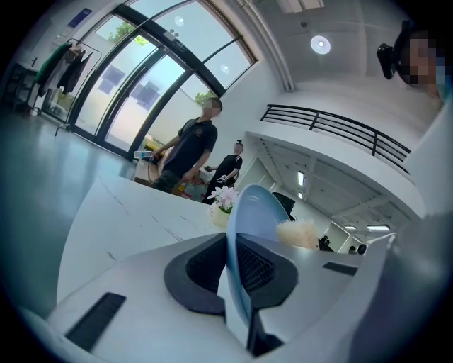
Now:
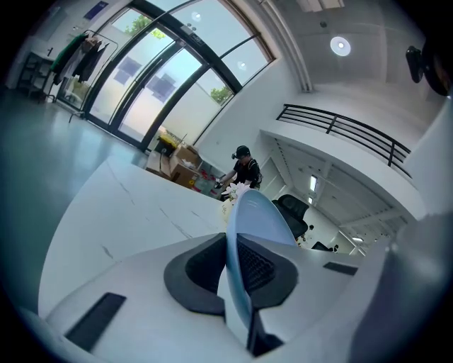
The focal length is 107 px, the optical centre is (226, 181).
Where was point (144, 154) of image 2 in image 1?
[131, 164]
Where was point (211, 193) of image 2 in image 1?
[201, 197]
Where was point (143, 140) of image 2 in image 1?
[130, 150]
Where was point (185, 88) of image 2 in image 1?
[169, 94]
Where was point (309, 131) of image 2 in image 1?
[293, 129]
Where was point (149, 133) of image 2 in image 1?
[136, 142]
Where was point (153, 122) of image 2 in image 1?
[139, 130]
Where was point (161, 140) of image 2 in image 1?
[147, 148]
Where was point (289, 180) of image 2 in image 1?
[278, 177]
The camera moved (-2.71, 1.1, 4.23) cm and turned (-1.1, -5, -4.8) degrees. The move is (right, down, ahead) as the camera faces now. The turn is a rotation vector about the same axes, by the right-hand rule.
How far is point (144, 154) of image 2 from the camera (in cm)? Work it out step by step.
Match in image 1: (131, 164)
Lens distortion: too large to triangulate
Estimated depth: about 194.2 cm
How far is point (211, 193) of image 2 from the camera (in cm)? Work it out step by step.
Match in image 1: (201, 197)
Lens distortion: small
Without the rotation = (201, 197) rotated by (1.1, 5, 4.8) degrees = (210, 193)
Shift in x = 210 - 211 = -1 px, too small to triangulate
Estimated depth: about 242.5 cm
